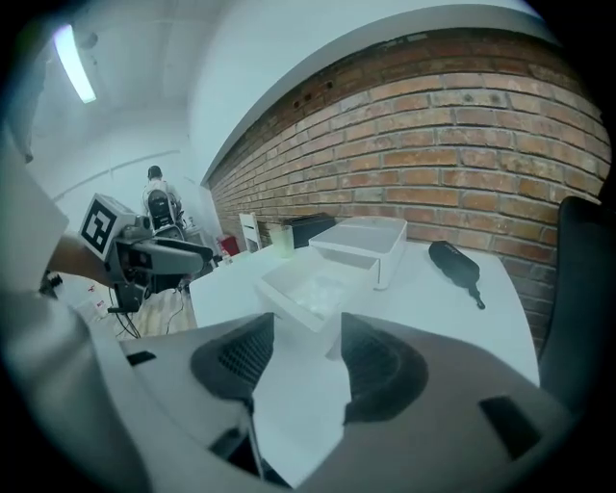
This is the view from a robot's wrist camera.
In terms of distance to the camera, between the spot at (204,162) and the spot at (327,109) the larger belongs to the spot at (204,162).
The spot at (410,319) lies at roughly 195mm from the camera.
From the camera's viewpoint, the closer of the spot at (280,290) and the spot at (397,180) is the spot at (280,290).
